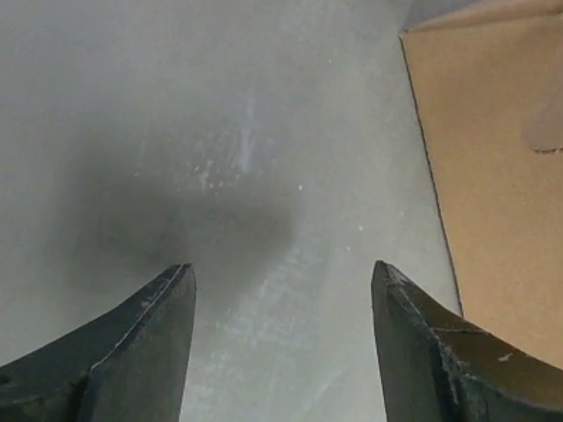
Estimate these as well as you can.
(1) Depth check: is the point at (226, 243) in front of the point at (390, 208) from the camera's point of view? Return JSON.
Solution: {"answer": true}
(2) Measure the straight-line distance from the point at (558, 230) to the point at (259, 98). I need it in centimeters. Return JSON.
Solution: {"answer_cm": 9}
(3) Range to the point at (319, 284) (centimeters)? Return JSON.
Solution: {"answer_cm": 18}
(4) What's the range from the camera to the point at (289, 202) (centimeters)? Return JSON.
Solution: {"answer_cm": 17}
